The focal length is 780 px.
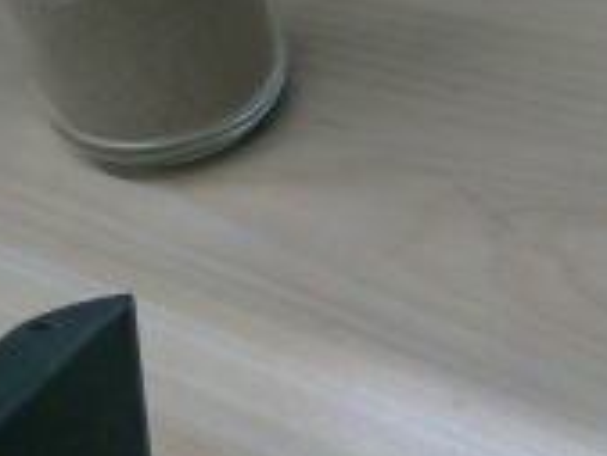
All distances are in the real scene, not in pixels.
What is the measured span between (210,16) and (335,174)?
0.06m

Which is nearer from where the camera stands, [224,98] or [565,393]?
[565,393]

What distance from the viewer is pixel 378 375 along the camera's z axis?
20.3 centimetres

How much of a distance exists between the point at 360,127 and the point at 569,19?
10.3 cm

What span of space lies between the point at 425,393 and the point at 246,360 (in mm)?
50

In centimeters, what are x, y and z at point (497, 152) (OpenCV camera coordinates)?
(6.5, -2.5, 25.7)

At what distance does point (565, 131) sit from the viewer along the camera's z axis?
0.26m

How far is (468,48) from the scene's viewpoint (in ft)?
0.99

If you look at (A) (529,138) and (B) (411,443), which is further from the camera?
(A) (529,138)

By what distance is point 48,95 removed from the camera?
0.882 feet

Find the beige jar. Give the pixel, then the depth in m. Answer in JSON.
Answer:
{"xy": [134, 5], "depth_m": 0.238}

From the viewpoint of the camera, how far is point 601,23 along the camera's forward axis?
0.987 feet

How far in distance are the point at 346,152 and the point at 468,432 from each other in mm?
115

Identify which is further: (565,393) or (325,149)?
(325,149)

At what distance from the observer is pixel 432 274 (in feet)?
0.74

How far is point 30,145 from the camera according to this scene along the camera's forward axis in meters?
0.30

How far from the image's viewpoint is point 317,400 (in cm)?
20.1

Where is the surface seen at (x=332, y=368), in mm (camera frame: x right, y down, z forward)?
(8, 37, 207)
